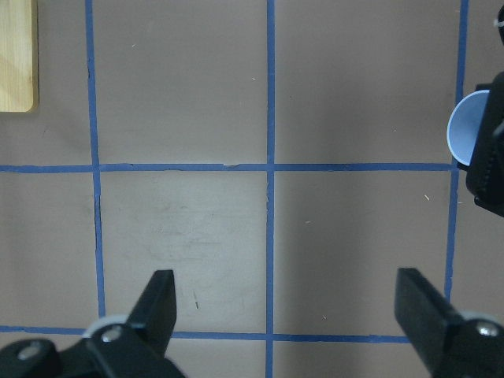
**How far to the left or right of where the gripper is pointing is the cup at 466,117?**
19.6 centimetres to the right

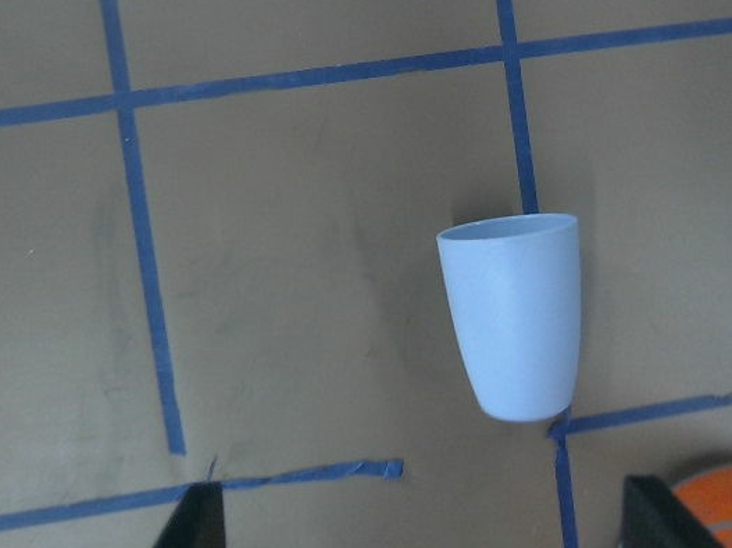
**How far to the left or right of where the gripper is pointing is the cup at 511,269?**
5.8 centimetres to the right

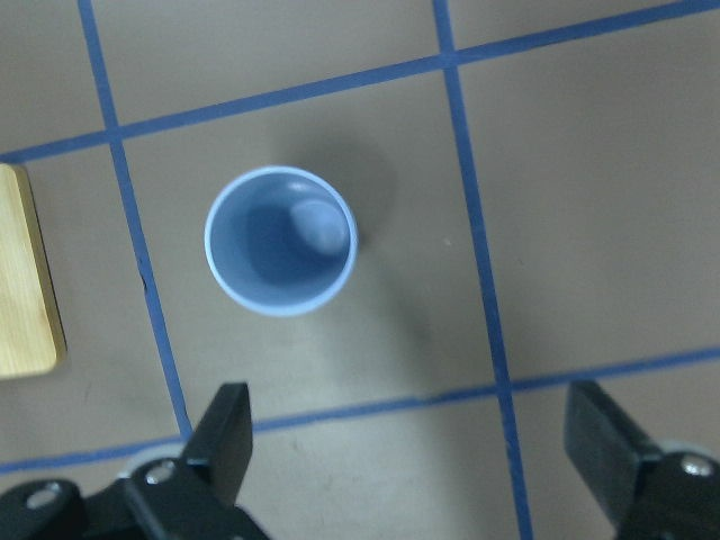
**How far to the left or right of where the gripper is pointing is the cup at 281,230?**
7.9 centimetres to the left

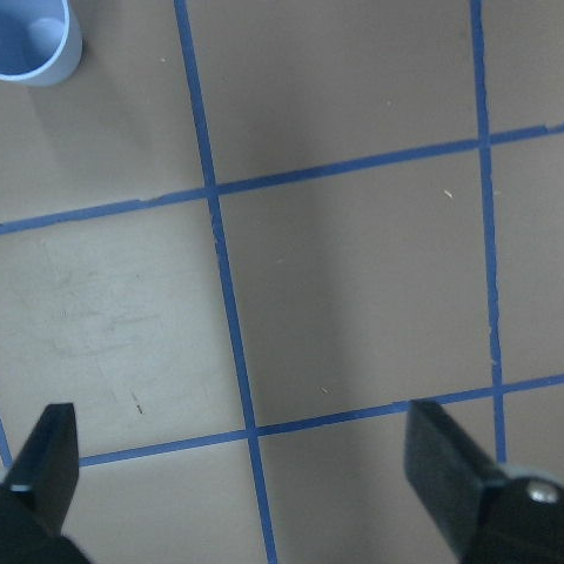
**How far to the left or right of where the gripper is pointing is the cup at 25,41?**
16.5 centimetres to the left

